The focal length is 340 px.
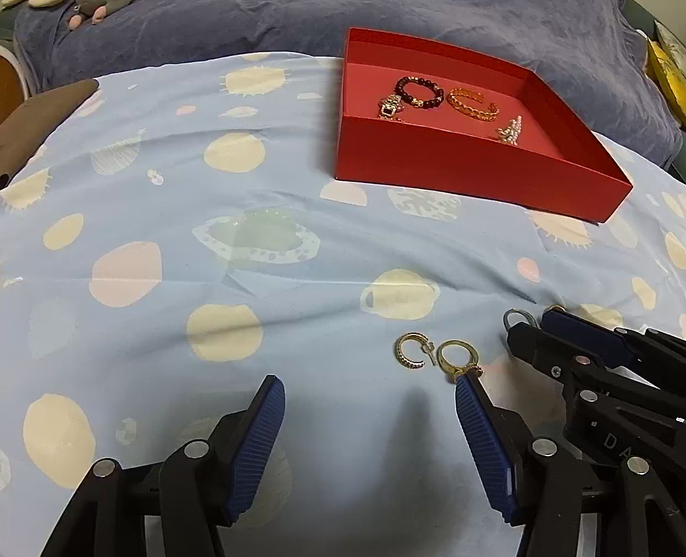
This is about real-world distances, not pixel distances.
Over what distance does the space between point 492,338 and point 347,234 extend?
0.095 metres

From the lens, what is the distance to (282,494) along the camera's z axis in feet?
0.374

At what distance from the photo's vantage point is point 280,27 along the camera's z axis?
0.626m

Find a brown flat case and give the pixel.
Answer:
(18, 142)

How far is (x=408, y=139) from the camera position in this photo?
19.1 cm

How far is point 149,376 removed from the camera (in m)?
0.133

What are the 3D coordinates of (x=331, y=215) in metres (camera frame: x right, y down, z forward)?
(-0.007, -0.036, 0.193)

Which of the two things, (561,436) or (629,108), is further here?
(629,108)

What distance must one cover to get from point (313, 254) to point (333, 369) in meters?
0.060

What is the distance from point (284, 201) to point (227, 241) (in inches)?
1.70

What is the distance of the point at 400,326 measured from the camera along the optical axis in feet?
0.535

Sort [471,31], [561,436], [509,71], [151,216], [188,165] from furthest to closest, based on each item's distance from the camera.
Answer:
[471,31]
[509,71]
[188,165]
[151,216]
[561,436]

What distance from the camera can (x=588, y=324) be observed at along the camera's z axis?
14.4 cm

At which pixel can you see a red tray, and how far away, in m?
[480,169], 0.207 m

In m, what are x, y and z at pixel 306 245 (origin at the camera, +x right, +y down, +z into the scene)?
(-0.019, -0.017, 0.176)

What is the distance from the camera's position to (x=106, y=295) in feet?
0.501

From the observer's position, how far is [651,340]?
0.385 ft

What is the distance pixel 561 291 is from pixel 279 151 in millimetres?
216

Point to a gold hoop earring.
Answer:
[413,350]

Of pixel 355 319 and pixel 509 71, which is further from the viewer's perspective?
pixel 509 71

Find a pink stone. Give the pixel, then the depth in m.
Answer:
(459, 359), 0.156 m
